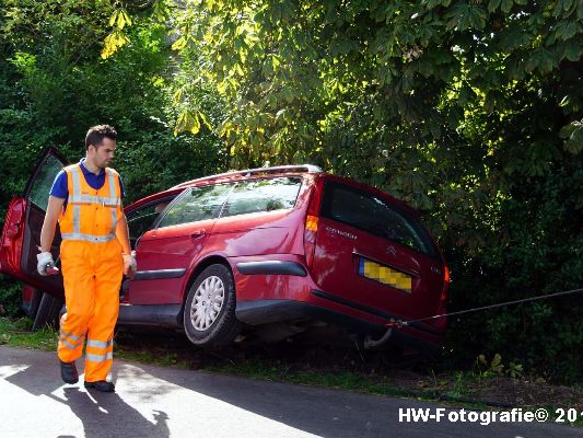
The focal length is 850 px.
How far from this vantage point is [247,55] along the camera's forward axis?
8146 millimetres

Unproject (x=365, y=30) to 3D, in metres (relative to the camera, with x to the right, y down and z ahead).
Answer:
(0.68, -1.72, 7.78)

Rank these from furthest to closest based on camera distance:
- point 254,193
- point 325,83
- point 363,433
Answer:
1. point 325,83
2. point 254,193
3. point 363,433

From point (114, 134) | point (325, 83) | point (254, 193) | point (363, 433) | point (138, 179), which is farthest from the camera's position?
point (138, 179)

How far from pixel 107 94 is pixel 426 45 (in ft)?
21.9

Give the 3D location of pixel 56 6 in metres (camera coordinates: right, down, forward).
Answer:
(-3.79, -3.43, 13.70)

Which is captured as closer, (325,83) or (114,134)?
(114,134)

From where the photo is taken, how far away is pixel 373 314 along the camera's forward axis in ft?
21.6

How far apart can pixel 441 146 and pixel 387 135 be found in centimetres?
54

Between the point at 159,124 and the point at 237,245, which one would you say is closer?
the point at 237,245

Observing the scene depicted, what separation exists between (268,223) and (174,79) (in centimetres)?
633

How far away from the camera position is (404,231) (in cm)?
711

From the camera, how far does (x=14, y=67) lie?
1281 cm

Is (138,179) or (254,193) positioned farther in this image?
(138,179)

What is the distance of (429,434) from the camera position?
5.20 metres

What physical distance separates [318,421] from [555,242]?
351 centimetres

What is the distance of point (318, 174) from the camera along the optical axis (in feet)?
22.4

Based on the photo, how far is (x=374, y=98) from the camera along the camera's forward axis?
8623 mm

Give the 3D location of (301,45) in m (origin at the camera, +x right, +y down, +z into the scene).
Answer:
(0.09, -1.58, 7.75)

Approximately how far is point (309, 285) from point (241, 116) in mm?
3265

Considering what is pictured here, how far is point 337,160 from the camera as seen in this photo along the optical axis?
9137 mm

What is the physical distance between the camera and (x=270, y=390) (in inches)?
253

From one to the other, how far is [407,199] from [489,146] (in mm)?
1239
